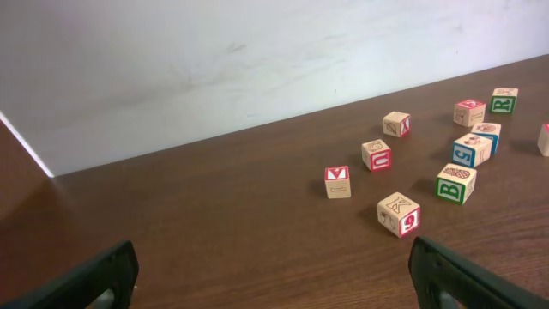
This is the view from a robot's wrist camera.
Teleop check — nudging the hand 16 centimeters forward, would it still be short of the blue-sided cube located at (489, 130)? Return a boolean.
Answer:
True
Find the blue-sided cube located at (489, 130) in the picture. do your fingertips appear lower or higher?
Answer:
Lower
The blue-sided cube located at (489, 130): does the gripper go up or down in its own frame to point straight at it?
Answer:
Down
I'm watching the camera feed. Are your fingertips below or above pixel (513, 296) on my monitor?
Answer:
Above
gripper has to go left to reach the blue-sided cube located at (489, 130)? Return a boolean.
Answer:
False
